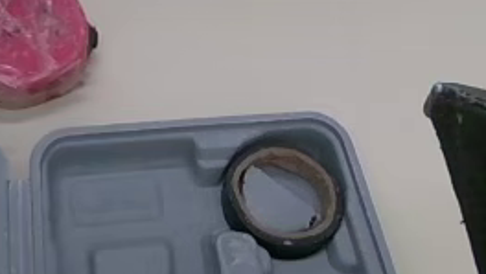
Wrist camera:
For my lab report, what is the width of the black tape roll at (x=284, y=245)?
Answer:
I'd put it at 4.4 cm.
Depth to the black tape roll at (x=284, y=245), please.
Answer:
Somewhere near 24.9 cm.
